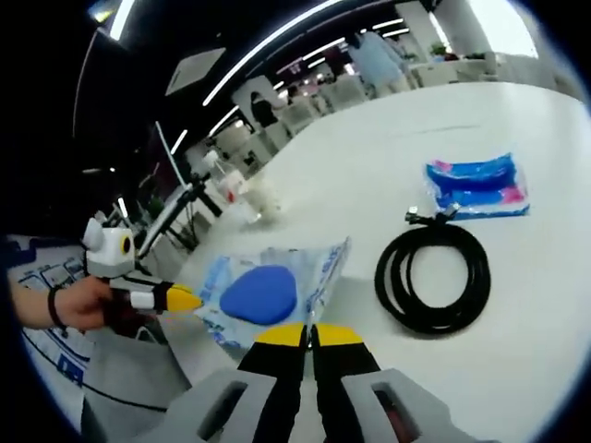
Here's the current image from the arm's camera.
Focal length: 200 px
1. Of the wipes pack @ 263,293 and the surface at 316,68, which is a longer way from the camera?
the surface at 316,68
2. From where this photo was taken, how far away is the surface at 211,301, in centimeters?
approximately 21.8 centimeters
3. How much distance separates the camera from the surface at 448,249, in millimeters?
approximately 149 millimeters
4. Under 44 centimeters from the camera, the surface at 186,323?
yep
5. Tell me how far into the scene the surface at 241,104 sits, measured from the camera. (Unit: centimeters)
approximately 368.3 centimeters
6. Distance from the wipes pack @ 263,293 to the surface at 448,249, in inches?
approximately 7.2 inches
